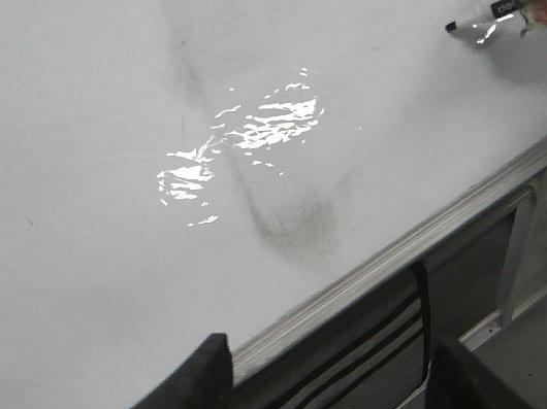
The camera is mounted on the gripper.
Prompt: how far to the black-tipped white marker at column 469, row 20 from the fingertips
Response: It's 0.289 m.

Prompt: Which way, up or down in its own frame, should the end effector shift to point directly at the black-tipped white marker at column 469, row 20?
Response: The gripper should go up.

